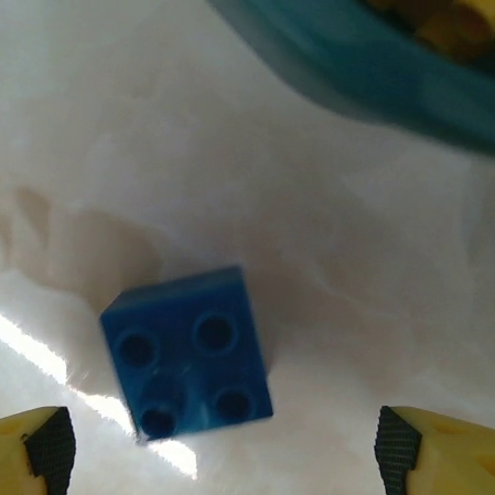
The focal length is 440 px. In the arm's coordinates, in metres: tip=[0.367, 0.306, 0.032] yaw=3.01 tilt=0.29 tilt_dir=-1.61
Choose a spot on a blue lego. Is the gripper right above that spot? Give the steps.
Blue lego: pixel (187, 352)
Going straight down, the gripper lands at: (226, 428)
Gap right in the picture ≈ -0.008 m
Gap up in the picture ≈ 0.017 m
Picture right, in the arm's axes = (cos(yaw), sin(yaw)) = (cos(3.01), sin(3.01)) = (-0.991, 0.131)
Picture up, in the arm's axes = (-sin(yaw), cos(yaw)) = (-0.131, -0.991)
Move = gap right × picture right + gap up × picture up = -0.008 × (-0.991, 0.131) + 0.017 × (-0.131, -0.991) = (0.006, -0.018) m
Goal = tip + move = (0.367, 0.306) + (0.006, -0.018) = (0.373, 0.288) m
Distance to move = √(0.006² + (-0.018)²) = 0.019 m
Lined up (within 0.02 m)? 0.019 < 0.02, so yes
